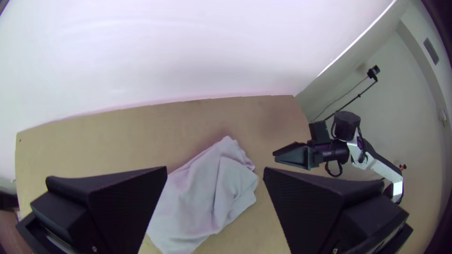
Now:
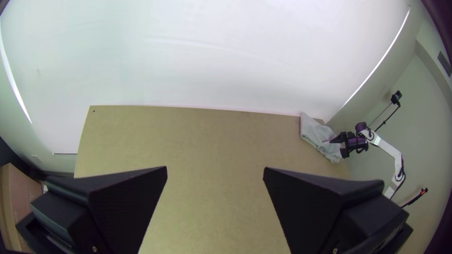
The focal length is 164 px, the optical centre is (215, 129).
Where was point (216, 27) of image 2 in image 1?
out of view
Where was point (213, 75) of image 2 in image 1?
[139, 64]
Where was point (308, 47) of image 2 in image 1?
[280, 13]
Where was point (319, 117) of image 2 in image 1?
[288, 93]
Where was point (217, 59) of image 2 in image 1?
[140, 40]
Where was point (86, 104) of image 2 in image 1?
[13, 132]
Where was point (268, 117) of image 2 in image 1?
[225, 103]
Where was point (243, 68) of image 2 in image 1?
[182, 47]
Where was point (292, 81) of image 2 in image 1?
[255, 57]
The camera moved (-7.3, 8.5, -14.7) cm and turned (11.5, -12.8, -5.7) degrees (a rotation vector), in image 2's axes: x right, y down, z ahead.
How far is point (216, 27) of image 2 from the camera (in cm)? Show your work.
In image 1: out of view, so can't triangulate
Depth by eye ≈ 37.0 cm
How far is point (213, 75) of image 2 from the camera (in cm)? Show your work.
In image 1: (139, 64)
Lens distortion: too large to triangulate
Depth by eye ≈ 50.8 cm
